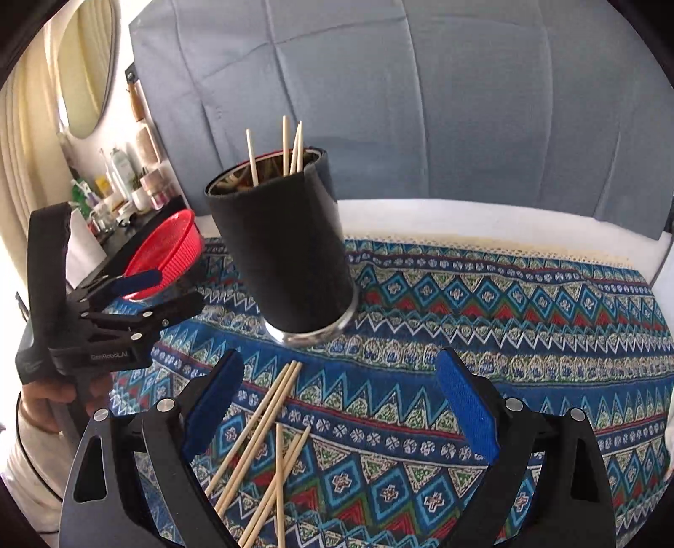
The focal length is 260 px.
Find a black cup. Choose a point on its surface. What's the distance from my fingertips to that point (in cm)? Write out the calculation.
Where the fingertips would meet: pixel (338, 352), depth ≈ 12.9 cm
Black cup: pixel (279, 229), depth ≈ 17.7 cm
Forward = object depth − fingertip depth = 17.7 − 12.9 = 4.8 cm
Right of the fingertips ≈ -4.1 cm
Down from the fingertips ≈ -7.3 cm
Straight-line distance = √(forward² + right² + down²) = √(4.8² + (-4.1)² + (-7.3)²) = 9.7 cm
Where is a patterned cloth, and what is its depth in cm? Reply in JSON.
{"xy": [387, 471], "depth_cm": 15.4}
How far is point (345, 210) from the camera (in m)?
0.457
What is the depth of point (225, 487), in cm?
15.3
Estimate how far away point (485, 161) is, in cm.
32.5
